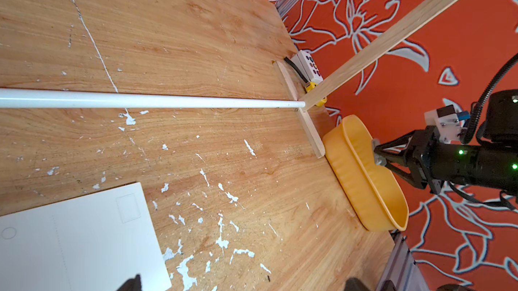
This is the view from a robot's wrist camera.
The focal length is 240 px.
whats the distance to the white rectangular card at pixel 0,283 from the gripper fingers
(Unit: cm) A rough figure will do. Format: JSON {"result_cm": 16}
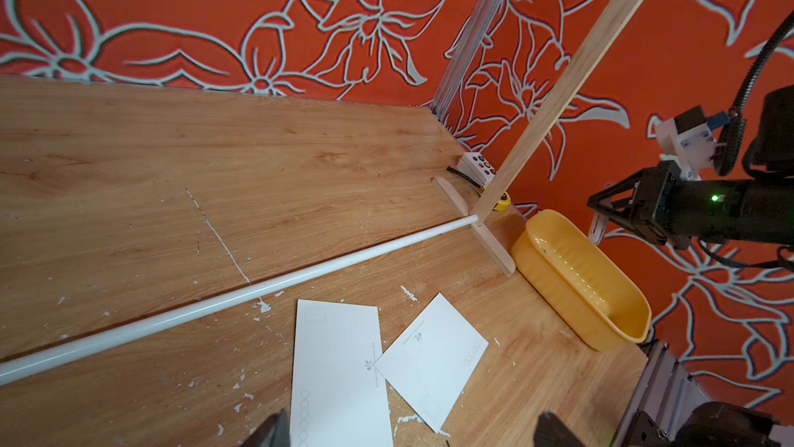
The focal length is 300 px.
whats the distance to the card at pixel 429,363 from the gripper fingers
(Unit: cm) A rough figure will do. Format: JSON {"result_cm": 28}
